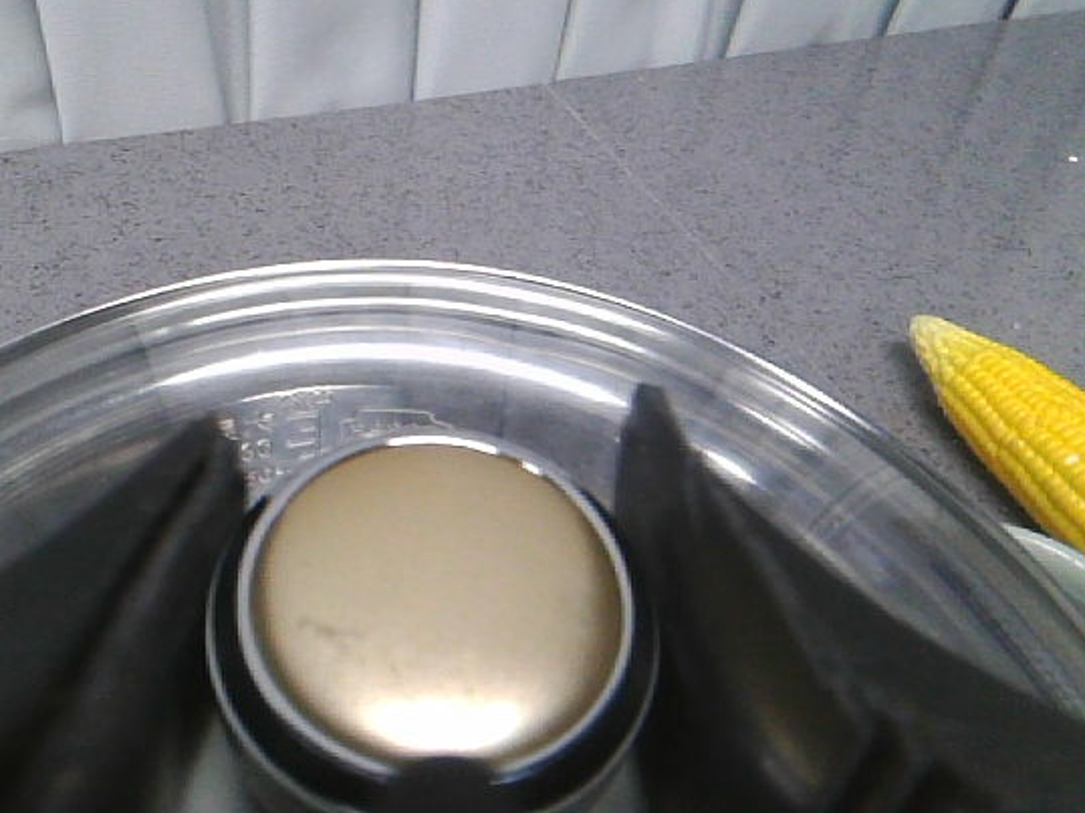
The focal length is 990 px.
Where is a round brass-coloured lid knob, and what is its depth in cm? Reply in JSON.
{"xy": [440, 610], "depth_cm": 9.5}
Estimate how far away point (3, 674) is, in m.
0.067
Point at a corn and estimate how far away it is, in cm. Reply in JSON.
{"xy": [1027, 420], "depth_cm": 36.0}
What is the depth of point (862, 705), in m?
0.069
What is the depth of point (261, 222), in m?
0.467
